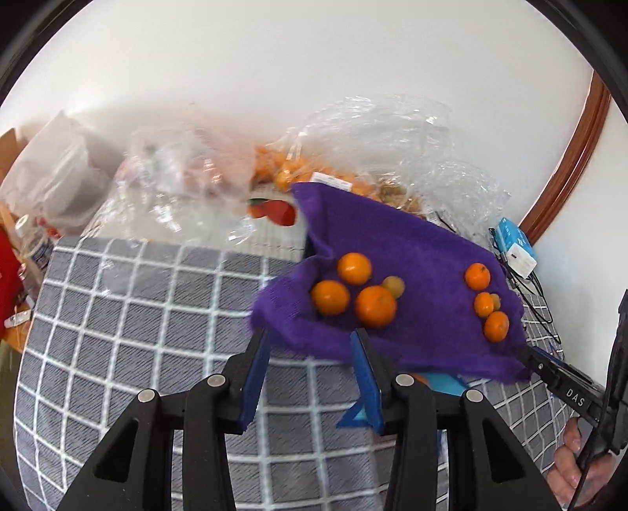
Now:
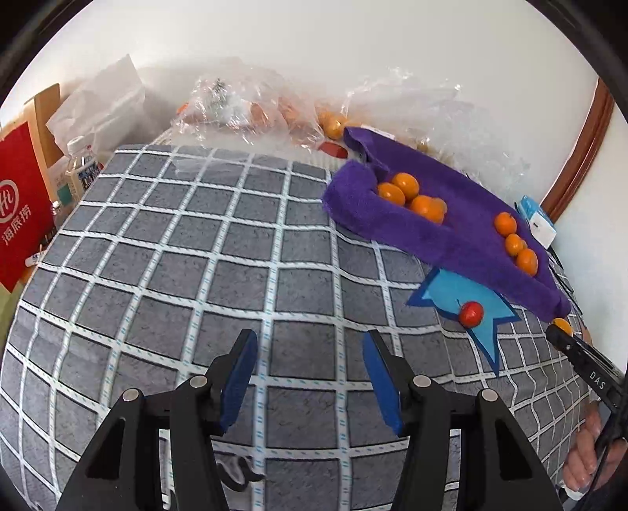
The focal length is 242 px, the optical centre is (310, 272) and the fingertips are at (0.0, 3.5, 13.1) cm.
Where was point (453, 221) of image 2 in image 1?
[409, 300]
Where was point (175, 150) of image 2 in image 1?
[107, 248]
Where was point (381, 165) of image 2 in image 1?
[323, 252]
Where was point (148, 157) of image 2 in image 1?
[83, 260]
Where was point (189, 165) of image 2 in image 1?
[120, 272]
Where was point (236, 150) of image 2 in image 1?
[166, 243]
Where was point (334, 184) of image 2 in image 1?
[262, 305]
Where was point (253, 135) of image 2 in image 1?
[189, 203]
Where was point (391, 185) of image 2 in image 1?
[332, 282]
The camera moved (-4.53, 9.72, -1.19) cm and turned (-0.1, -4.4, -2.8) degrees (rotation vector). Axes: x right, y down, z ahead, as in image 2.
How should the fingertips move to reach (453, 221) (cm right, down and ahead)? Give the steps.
In image 1: (409, 300)
Lens distortion: too large to triangulate
Depth ≈ 26.4 cm
Right of the camera ≈ 18.1 cm
Down from the camera ≈ -6.5 cm
Offset = (right, down, depth) - fingertips = (18.1, -6.5, 26.4) - (0.0, 3.5, 13.1) = (18.1, -10.0, 13.3) cm
Would the fingertips close on that exact spot? no
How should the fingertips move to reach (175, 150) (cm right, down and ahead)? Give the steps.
In image 1: (107, 248)
Lens distortion: too large to triangulate
Depth ≈ 20.5 cm
Right of the camera ≈ -14.5 cm
Down from the camera ≈ -13.1 cm
Offset = (right, down, depth) - fingertips = (-14.5, -13.1, 20.5) - (0.0, 3.5, 13.1) = (-14.5, -16.6, 7.4) cm
Would the fingertips close on that exact spot? no
